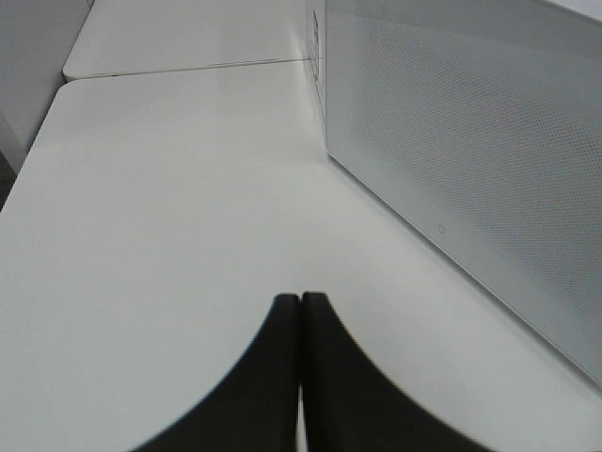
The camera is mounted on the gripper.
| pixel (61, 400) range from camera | 33.2 cm |
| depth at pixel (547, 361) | 33.2 cm |
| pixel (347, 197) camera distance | 44.8 cm |
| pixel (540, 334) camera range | 34.5 cm |
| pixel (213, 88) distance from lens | 58.6 cm |
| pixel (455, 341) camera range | 34.5 cm |
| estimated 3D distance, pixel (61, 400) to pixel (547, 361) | 34.5 cm |
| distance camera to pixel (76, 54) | 65.8 cm |
